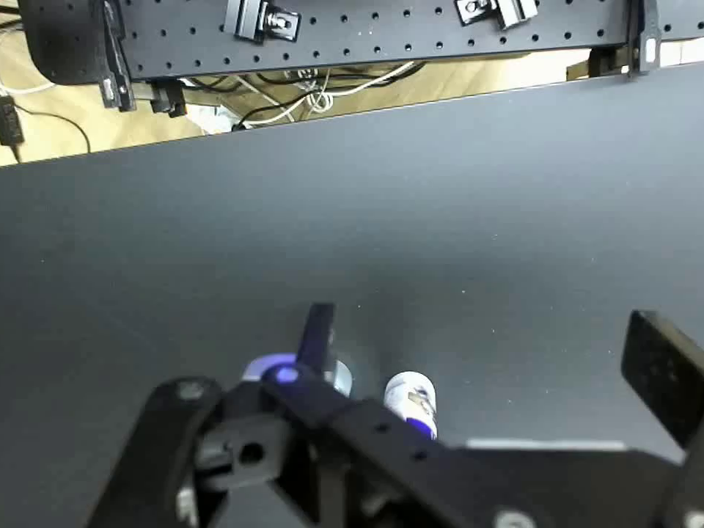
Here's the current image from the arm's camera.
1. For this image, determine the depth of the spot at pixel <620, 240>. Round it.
Looks like 57 centimeters.
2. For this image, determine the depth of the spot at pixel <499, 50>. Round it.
Looks like 54 centimeters.
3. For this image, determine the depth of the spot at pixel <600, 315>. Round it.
Looks like 60 centimeters.
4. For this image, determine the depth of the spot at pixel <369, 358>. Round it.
Looks like 65 centimeters.
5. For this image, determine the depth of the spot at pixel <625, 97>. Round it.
Looks like 53 centimeters.
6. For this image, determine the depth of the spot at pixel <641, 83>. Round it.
Looks like 52 centimeters.
